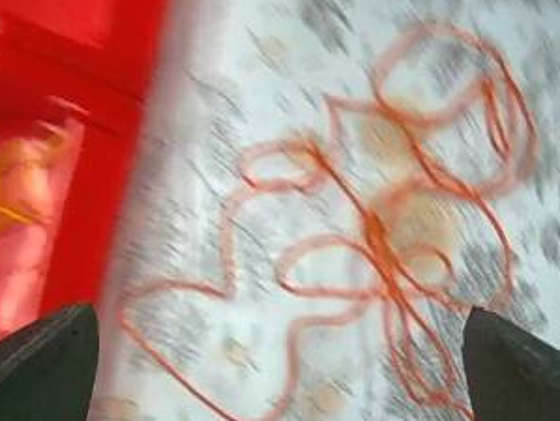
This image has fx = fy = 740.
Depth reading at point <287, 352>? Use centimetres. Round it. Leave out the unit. 30
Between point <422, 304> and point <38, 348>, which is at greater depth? point <422, 304>
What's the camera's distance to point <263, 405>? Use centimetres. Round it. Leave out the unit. 30
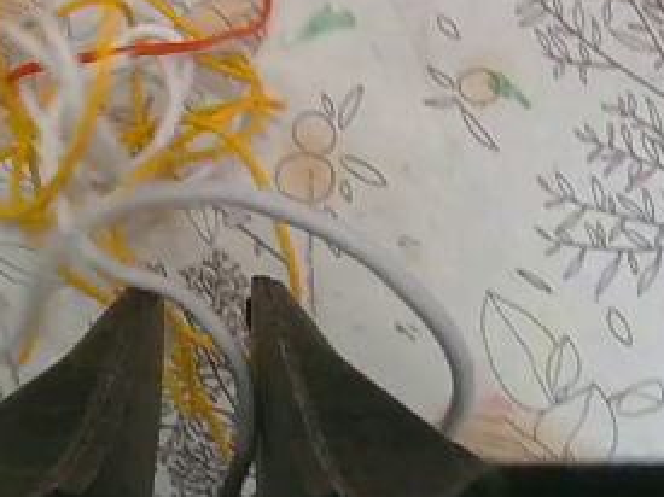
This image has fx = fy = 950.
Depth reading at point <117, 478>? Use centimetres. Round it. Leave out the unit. 9
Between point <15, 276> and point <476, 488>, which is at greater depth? point <15, 276>
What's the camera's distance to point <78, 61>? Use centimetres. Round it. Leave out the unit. 21
